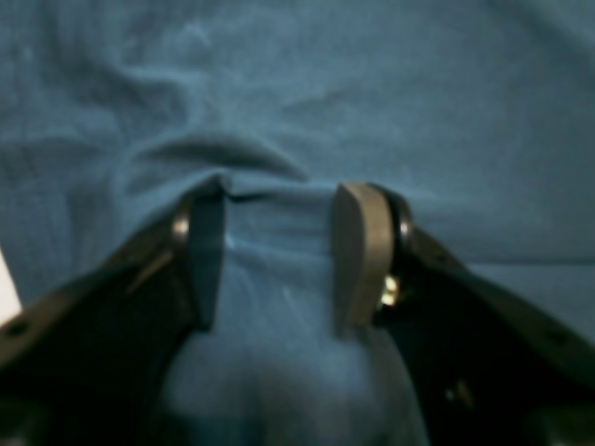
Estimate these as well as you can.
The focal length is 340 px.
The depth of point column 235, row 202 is 112 mm.
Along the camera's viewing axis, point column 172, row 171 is 110 mm out.
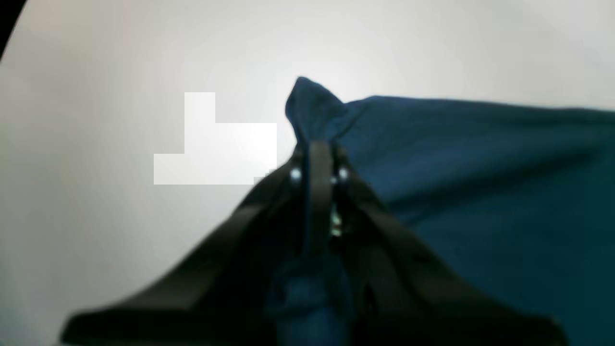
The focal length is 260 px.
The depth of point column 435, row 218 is 162 mm.
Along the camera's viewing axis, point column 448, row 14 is 189 mm out.
